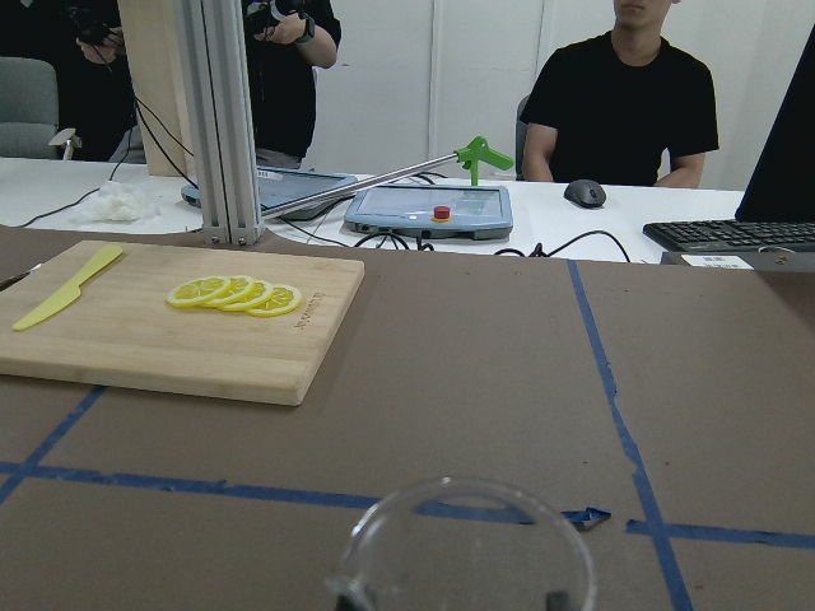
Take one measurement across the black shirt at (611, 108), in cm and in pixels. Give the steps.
Actual span ~ 50.2 cm
Opposite edges: (528, 105), (715, 113)
Span in the image = sqrt((715 - 528)**2 + (113 - 105)**2) = 187 px
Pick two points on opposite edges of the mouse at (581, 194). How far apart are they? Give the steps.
Actual span ~ 8.2 cm
Opposite edges: (564, 194), (605, 194)
Span in the image = 605 - 564 = 41 px
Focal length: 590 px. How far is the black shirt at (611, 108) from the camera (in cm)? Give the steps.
Distance from the camera = focal length * actual span / span in the image = 590 * 50.2 / 187 = 158.4 cm
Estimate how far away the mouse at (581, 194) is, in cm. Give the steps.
Distance from the camera = focal length * actual span / span in the image = 590 * 8.2 / 41 = 118.0 cm
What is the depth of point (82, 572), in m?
0.312
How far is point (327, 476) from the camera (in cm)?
37.8
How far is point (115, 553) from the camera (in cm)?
32.3
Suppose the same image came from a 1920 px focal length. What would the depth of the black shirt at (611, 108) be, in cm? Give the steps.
Distance from the camera = focal length * actual span / span in the image = 1920 * 50.2 / 187 = 515.4 cm
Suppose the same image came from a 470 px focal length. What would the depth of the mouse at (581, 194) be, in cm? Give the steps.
Distance from the camera = focal length * actual span / span in the image = 470 * 8.2 / 41 = 94.0 cm
